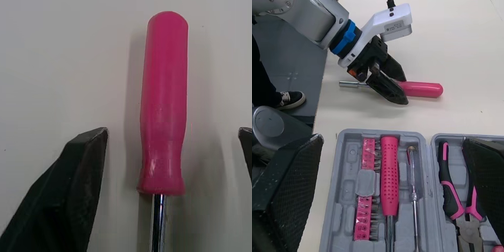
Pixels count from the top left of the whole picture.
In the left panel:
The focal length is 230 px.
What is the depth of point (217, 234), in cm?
9.8
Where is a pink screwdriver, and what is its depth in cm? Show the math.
Position in the image: (163, 101)
Edges: (140, 130), (185, 132)
Apparent size = sqrt((185 - 140)**2 + (132 - 130)**2) = 45 px
Physical size ~ 1.9 cm
Distance = focal length * physical size / apparent size = 230 * 1.9 / 45 = 9.7 cm
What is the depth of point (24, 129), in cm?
10.0
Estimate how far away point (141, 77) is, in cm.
11.9
